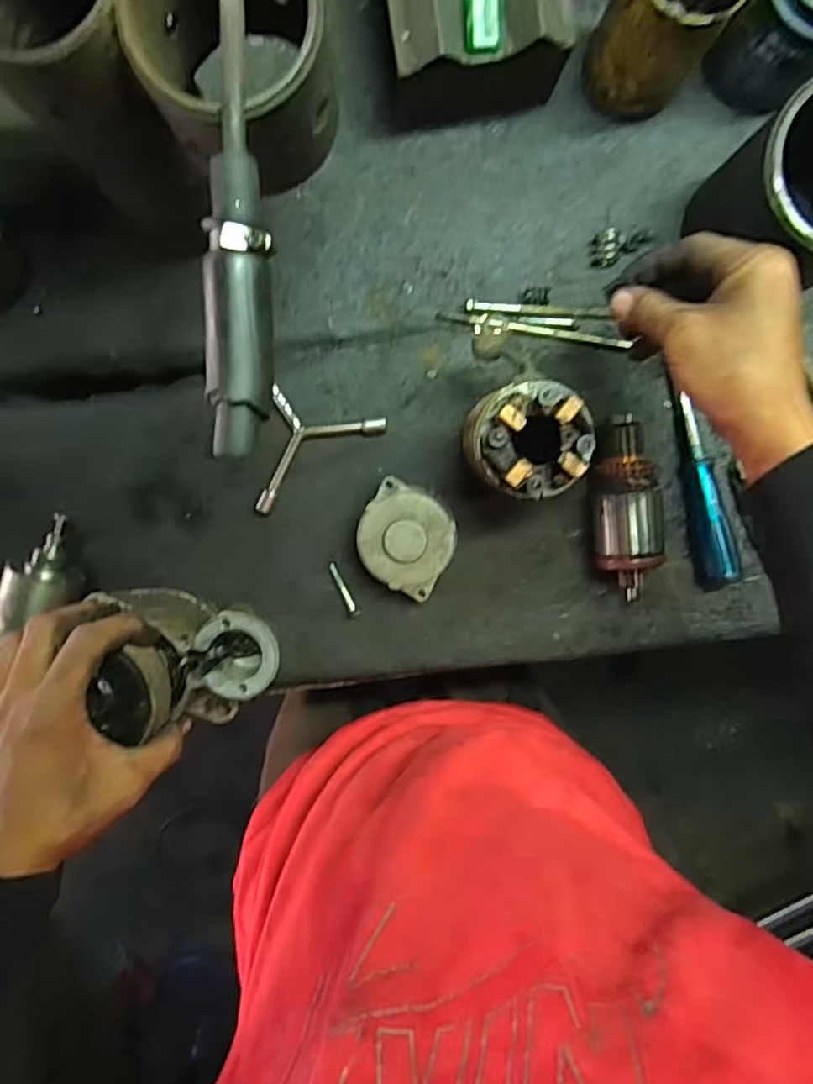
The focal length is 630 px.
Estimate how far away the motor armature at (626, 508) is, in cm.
50.2
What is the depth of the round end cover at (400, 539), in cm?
51.7
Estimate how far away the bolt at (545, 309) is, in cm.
50.0
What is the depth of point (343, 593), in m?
0.533
